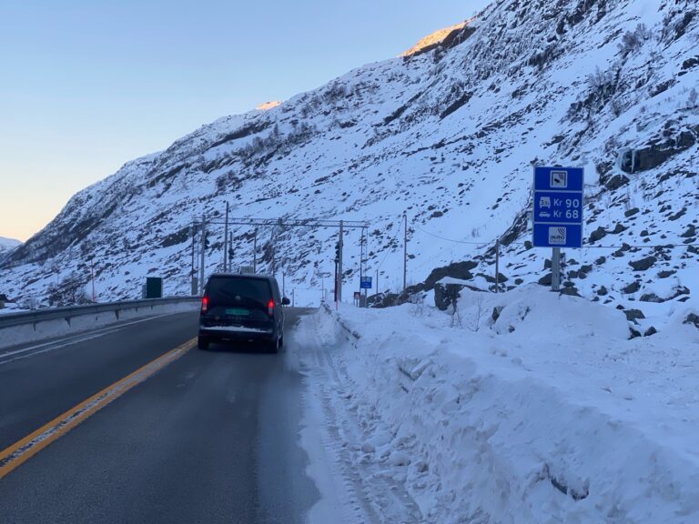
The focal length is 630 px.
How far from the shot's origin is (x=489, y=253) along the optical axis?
139 ft

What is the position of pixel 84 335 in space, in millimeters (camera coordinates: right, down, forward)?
(-7914, 2185, 18656)

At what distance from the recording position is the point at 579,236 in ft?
34.9

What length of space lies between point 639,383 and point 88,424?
646cm

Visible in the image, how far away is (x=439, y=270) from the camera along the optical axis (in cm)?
3922

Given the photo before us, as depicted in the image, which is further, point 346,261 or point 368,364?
point 346,261

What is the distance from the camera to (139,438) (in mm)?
6789

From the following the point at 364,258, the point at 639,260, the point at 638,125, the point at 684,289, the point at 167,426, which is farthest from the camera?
the point at 364,258

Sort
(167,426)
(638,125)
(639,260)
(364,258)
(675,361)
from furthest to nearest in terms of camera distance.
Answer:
(364,258) → (638,125) → (639,260) → (675,361) → (167,426)

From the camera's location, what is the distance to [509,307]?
16.5 meters

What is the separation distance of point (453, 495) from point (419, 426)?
64.3 inches

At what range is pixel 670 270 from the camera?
2120 centimetres

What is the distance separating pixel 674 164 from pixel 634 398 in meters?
30.6

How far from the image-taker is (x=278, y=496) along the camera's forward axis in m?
5.20

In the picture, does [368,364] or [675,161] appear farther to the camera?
[675,161]

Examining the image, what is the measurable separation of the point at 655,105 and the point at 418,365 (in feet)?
128

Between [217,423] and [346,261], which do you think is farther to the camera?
[346,261]

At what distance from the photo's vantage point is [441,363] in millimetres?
6789

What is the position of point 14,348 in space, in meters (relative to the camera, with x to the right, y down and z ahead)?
(-8.06, 2.09, 15.04)

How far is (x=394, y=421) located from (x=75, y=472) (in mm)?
3421

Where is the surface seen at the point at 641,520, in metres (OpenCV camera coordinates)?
(1.32, 1.17, 2.84)

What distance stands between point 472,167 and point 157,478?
70.1 metres

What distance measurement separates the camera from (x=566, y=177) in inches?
424
